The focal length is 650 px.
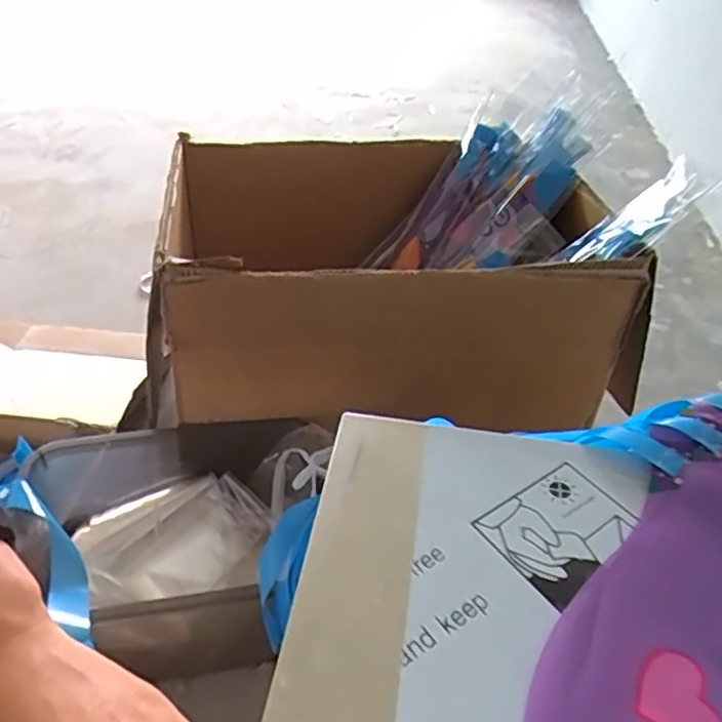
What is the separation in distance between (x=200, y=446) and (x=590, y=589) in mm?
615

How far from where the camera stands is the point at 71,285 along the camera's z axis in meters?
1.46

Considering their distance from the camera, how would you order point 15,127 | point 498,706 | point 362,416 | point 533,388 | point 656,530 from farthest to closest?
point 15,127, point 533,388, point 362,416, point 656,530, point 498,706

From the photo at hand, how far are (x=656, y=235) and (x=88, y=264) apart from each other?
1.24 m

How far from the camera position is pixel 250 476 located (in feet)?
2.88

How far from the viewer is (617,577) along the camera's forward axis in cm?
38.4

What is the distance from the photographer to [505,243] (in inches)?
40.07

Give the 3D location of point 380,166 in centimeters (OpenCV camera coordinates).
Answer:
(3.5, -34.1, 114.2)

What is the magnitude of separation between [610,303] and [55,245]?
1351 millimetres

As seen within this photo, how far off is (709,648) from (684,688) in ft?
0.10

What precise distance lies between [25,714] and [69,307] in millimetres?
1289

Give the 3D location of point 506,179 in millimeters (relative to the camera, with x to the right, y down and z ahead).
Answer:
(255, -318, 1142)

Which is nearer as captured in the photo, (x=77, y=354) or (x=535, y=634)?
(x=535, y=634)

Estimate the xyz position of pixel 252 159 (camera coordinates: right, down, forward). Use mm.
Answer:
(-185, -344, 1112)

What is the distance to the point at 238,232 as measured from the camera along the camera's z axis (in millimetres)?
1135

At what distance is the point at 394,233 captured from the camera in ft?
3.79

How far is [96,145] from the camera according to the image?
2.08m

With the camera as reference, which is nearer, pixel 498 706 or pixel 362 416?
pixel 498 706

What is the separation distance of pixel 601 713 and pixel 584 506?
0.438ft

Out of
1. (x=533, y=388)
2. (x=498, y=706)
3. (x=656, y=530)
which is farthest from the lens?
(x=533, y=388)

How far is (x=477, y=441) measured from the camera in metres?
0.48

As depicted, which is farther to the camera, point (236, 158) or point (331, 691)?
point (236, 158)

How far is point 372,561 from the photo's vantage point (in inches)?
15.34
